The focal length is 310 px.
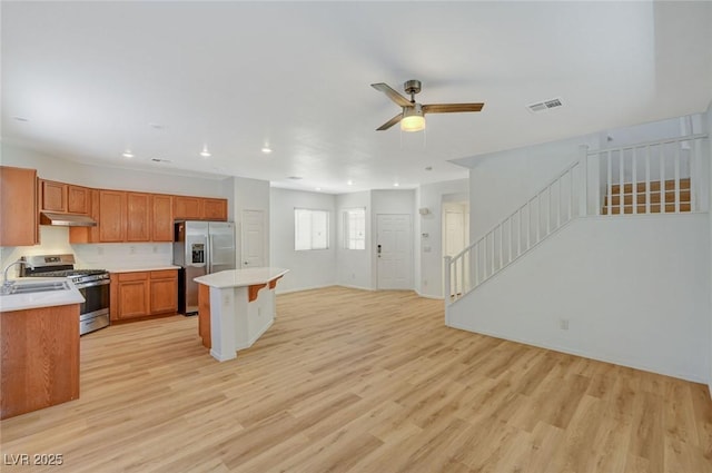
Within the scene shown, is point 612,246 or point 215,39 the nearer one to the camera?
point 215,39

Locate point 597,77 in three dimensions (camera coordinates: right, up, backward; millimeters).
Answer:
(1915, 1259, -2469)

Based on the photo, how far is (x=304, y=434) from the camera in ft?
7.61

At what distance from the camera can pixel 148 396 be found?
9.38 feet

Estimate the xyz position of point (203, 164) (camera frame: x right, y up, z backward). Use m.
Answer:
(-2.63, 1.24, -5.36)

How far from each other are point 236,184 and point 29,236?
321 cm

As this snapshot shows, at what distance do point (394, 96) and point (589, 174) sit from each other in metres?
3.33

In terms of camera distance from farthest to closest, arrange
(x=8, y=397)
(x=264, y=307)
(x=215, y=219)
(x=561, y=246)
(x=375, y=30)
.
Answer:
1. (x=215, y=219)
2. (x=264, y=307)
3. (x=561, y=246)
4. (x=8, y=397)
5. (x=375, y=30)

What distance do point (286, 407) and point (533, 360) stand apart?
9.53ft

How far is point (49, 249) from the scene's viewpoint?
477 centimetres

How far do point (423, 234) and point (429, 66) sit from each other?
5.47 metres

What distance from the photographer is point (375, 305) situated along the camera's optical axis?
654 cm

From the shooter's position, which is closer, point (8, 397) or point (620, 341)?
point (8, 397)

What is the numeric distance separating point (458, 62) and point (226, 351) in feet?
12.3

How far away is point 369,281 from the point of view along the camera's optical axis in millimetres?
8266

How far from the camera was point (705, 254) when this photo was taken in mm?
3131

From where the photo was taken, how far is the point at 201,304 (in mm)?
4176

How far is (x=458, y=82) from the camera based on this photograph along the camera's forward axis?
2555 mm

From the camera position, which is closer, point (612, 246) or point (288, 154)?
point (612, 246)

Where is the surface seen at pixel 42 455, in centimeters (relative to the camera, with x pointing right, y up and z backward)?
(-211, -148, -211)

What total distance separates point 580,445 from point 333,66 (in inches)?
128

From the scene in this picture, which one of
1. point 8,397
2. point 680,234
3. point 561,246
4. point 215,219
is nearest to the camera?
point 8,397

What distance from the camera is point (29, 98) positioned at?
2795 mm
